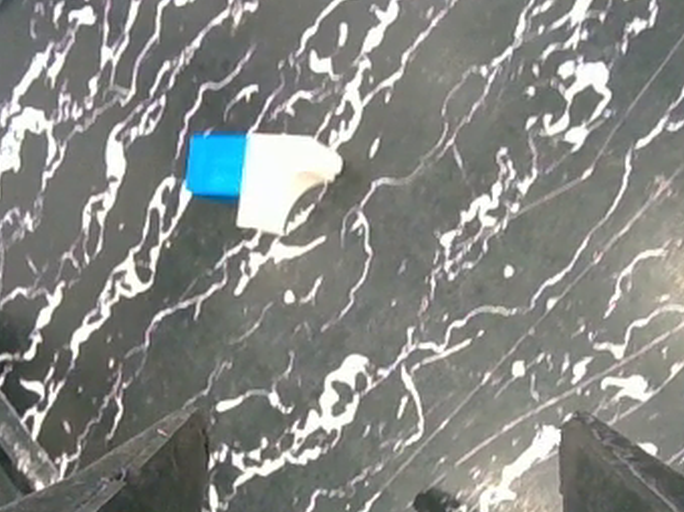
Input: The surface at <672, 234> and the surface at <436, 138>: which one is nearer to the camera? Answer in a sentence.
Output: The nearer to the camera, of the surface at <672, 234> and the surface at <436, 138>, is the surface at <672, 234>.
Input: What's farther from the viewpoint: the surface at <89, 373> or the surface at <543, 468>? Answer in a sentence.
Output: Measured from the camera, the farther of the surface at <89, 373> and the surface at <543, 468> is the surface at <89, 373>.
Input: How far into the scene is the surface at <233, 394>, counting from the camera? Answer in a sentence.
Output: The distance from the camera to the surface at <233, 394> is 46 cm.
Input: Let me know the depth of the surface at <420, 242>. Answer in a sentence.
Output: The camera sees the surface at <420, 242> at a depth of 42 cm.
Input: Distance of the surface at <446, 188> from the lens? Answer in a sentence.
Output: The image puts the surface at <446, 188> at a depth of 42 cm.
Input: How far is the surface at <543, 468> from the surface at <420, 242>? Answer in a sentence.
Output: The 3D distance between the surface at <543, 468> and the surface at <420, 242> comes to 13 cm.
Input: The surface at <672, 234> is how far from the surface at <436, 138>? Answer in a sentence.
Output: Taking depth into account, the surface at <436, 138> and the surface at <672, 234> are 13 cm apart.
